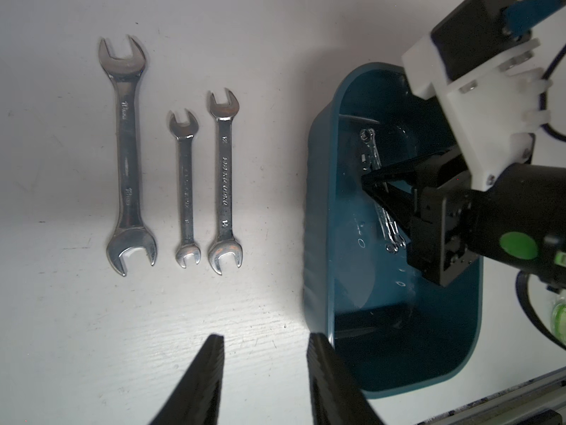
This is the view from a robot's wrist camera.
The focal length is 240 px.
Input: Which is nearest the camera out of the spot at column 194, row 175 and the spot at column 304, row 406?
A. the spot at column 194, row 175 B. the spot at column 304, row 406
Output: A
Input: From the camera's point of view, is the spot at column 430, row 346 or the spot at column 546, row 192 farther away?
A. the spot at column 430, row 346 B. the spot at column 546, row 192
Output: A
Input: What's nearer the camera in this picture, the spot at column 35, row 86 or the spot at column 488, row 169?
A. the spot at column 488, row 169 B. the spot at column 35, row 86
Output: A
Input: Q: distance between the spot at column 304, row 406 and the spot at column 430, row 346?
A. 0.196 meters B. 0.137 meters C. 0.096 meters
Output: B
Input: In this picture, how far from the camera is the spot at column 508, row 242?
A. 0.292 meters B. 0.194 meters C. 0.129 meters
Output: C
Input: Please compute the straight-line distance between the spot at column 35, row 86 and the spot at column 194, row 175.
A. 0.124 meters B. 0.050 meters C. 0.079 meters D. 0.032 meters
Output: A
